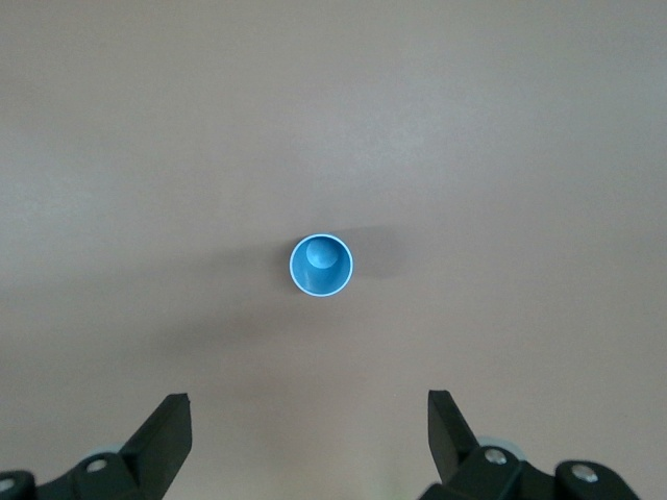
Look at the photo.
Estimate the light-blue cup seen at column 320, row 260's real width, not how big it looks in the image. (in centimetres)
I'd say 8.9 cm.
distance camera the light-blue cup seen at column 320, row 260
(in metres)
About 0.599 m.
